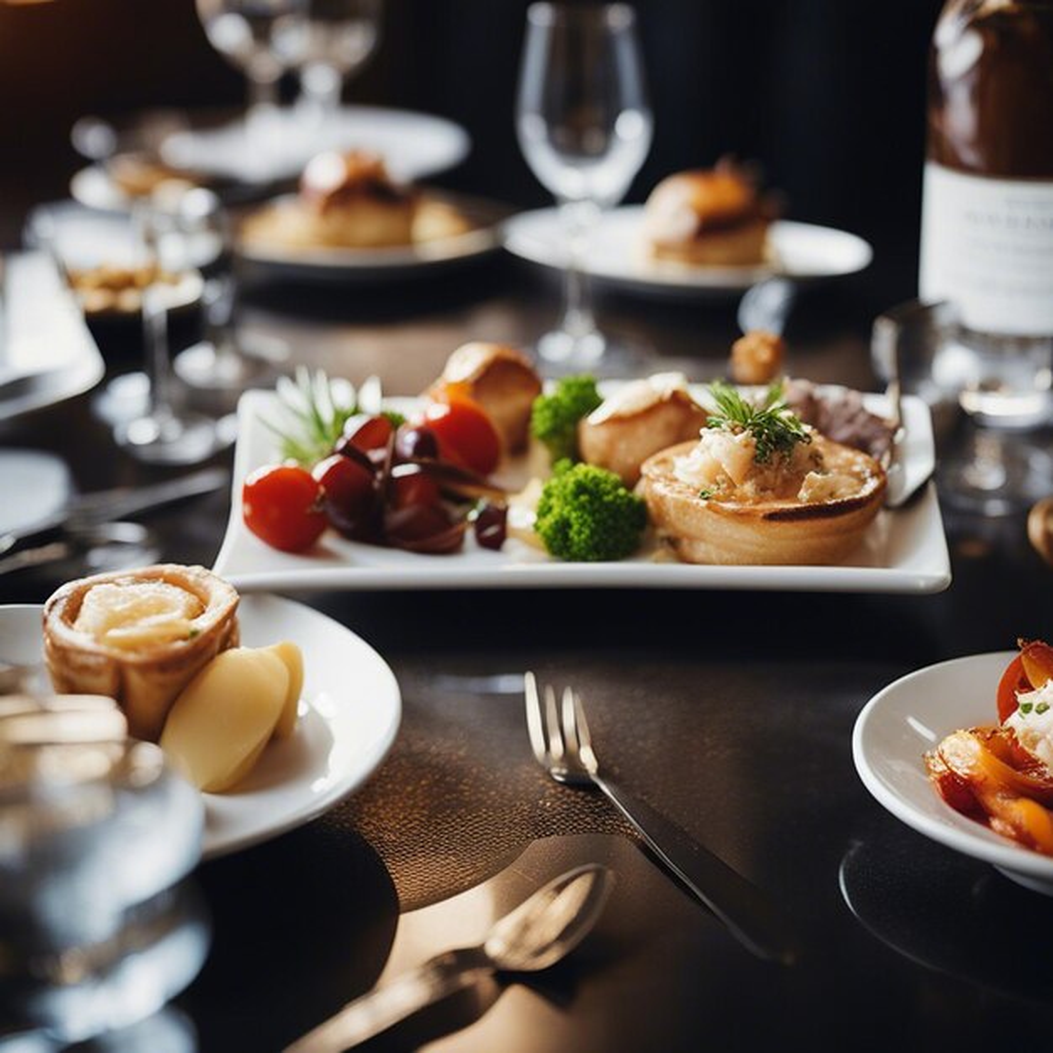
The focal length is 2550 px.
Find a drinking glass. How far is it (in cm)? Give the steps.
Pixel: (162, 397)
Edge pixels: (158, 195), (169, 461)
Size in pixels = sqrt((169 - 158)^2 + (461 - 195)^2) = 266 px
Real size ≈ 13.4 cm
Distance from the camera = focal length * real size / size in pixels = 2550 * 13.4 / 266 = 128.5 cm
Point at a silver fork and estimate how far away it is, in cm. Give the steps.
Pixel: (655, 828)
Edge pixels: (523, 690), (793, 959)
Size in pixels = sqrt((793 - 523)^2 + (959 - 690)^2) = 381 px
Real size ≈ 13.1 cm
Distance from the camera = focal length * real size / size in pixels = 2550 * 13.1 / 381 = 87.7 cm
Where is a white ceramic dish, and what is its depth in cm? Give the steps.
Pixel: (523, 564)
Edge pixels: (226, 539), (942, 549)
Size in pixels = sqrt((942 - 226)^2 + (549 - 539)^2) = 716 px
Real size ≈ 29.1 cm
Distance from the camera = focal length * real size / size in pixels = 2550 * 29.1 / 716 = 103.6 cm
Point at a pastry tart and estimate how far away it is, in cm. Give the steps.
Pixel: (767, 515)
Edge pixels: (650, 515), (880, 505)
Size in pixels = sqrt((880 - 650)^2 + (515 - 505)^2) = 230 px
Real size ≈ 9.3 cm
Distance from the camera = focal length * real size / size in pixels = 2550 * 9.3 / 230 = 103.1 cm
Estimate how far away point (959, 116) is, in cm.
122.6
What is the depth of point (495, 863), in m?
0.879
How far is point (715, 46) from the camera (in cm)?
210.8
